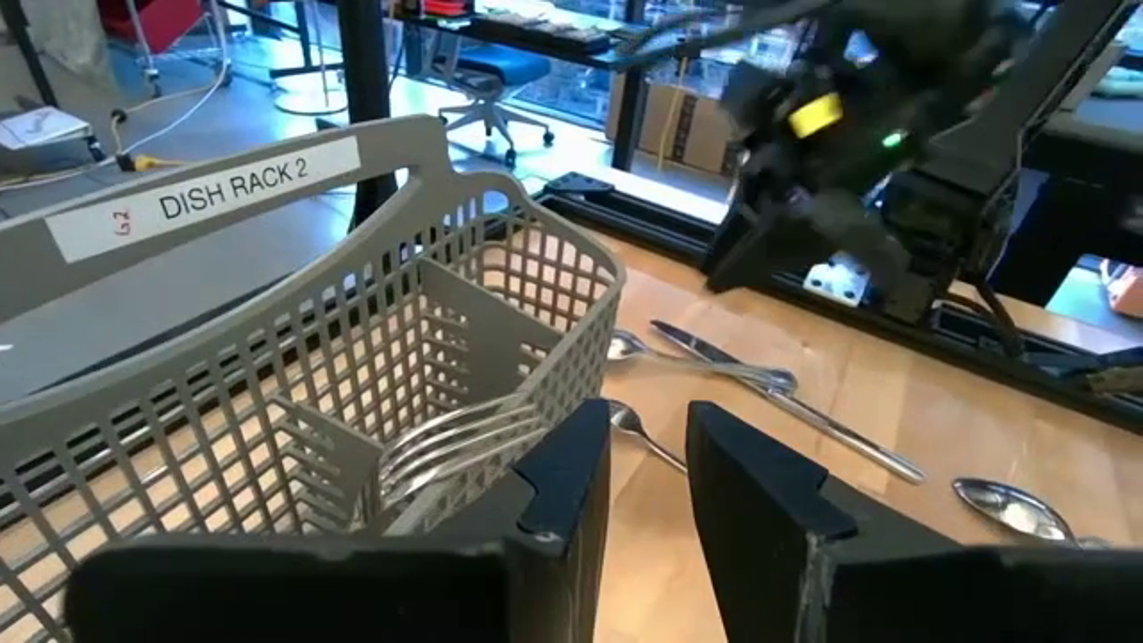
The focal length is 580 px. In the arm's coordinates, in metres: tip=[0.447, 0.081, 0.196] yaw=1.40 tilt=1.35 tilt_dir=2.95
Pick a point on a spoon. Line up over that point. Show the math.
Spoon: pixel (777, 379)
Spot straight below the gripper: below the image
Error right in the image ≈ 0.165 m
Error up in the image ≈ 0.270 m
Image right, in the arm's axes = (cos(yaw), sin(yaw)) = (cos(1.40), sin(1.40)) = (0.170, 0.985)
Image up, in the arm's axes = (-sin(yaw), cos(yaw)) = (-0.985, 0.170)
Move = error right · image right + error up · image up = 0.165 · (0.170, 0.985) + 0.270 · (-0.985, 0.170) = (-0.238, 0.208) m
New position = tip + move = (0.447, 0.081) + (-0.238, 0.208) = (0.209, 0.289) m
Distance to move = √((-0.238)² + 0.208²) = 0.316 m
Lined up before moving (within 0.02 m)? 0.316 ≥ 0.02, so no
